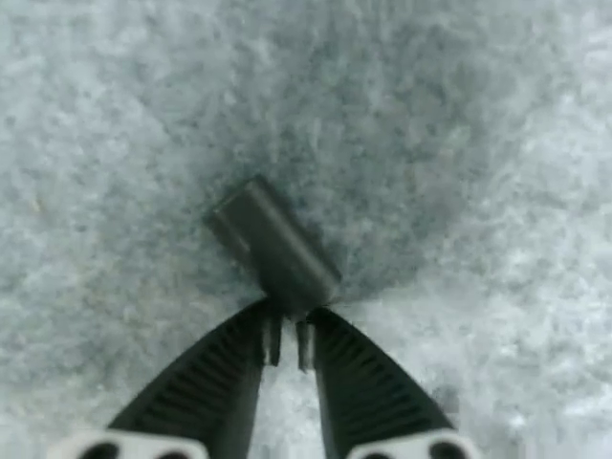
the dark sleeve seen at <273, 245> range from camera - 106 mm.
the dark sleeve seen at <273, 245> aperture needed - 17 mm.
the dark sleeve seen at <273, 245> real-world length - 35 mm.
